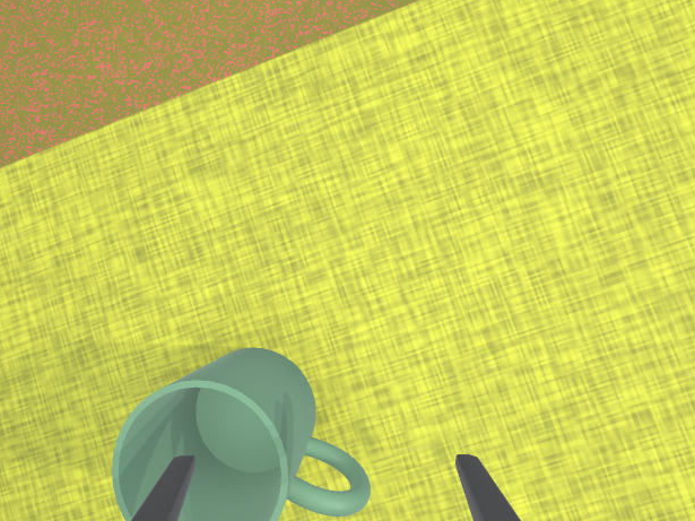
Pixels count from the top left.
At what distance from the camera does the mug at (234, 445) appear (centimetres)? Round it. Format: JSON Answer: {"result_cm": 26}
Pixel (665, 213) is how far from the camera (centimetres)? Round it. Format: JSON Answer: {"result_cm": 25}
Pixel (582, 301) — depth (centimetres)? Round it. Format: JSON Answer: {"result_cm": 26}
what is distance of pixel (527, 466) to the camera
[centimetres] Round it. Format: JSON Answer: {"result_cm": 25}
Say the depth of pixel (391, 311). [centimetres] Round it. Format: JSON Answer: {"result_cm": 26}
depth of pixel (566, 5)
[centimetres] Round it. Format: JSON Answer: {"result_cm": 26}
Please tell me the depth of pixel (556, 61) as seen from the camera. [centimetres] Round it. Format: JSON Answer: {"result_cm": 26}
